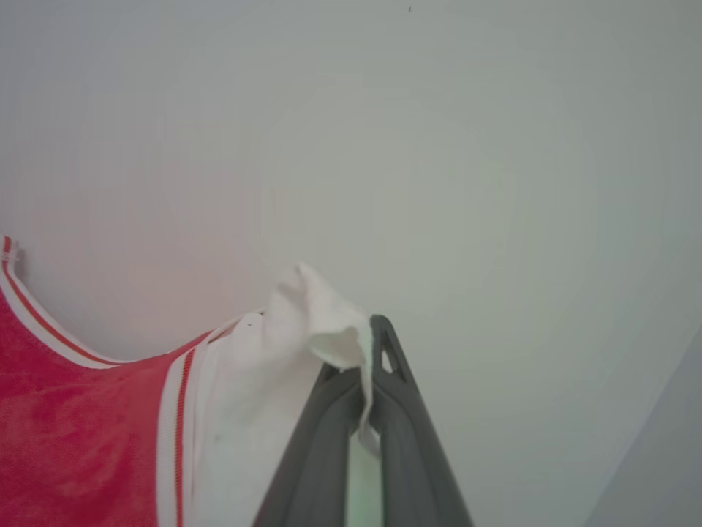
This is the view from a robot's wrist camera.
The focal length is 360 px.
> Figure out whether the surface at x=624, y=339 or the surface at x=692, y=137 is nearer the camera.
the surface at x=692, y=137
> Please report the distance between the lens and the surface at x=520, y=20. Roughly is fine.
19 centimeters
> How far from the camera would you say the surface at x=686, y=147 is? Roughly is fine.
20 centimeters
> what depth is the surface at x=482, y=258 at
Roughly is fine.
21 centimeters
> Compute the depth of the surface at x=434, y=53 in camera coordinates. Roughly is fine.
19 centimeters
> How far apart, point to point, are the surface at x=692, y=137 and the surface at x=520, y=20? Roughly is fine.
12 centimeters
